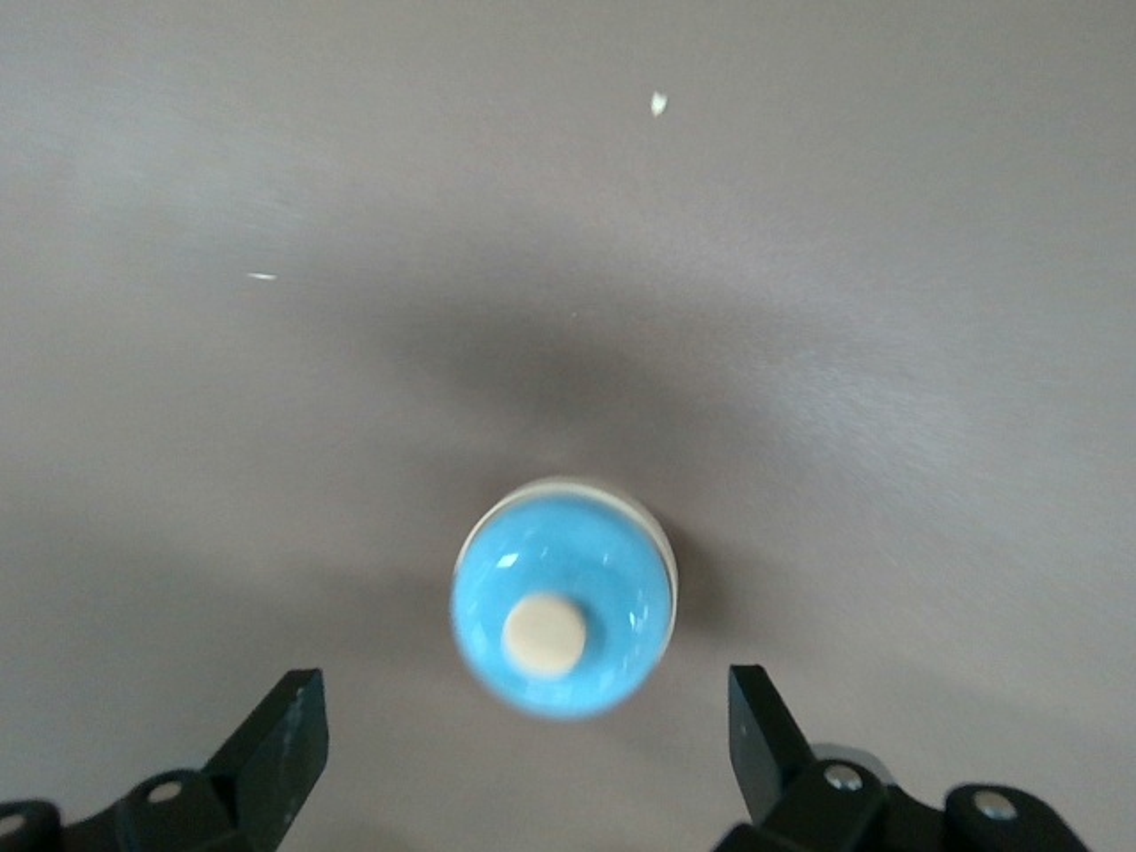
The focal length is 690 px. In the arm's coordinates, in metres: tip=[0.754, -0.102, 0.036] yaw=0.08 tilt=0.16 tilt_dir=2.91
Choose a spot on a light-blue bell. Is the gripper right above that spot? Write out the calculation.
Light-blue bell: pixel (565, 581)
Going straight down, the gripper lands at: (532, 667)
Error right in the image ≈ 0.009 m
Error up in the image ≈ 0.022 m
Image right, in the arm's axes = (cos(yaw), sin(yaw)) = (cos(0.08), sin(0.08)) = (0.997, 0.080)
Image up, in the arm's axes = (-sin(yaw), cos(yaw)) = (-0.080, 0.997)
Move = error right × image right + error up × image up = 0.009 × (0.997, 0.080) + 0.022 × (-0.080, 0.997) = (0.007, 0.023) m
Target = tip + move = (0.754, -0.102) + (0.007, 0.023) = (0.761, -0.079) m
Distance to move = √(0.007² + 0.023²) = 0.024 m
Lined up (within 0.02 m)? 0.024 ≥ 0.02, so no
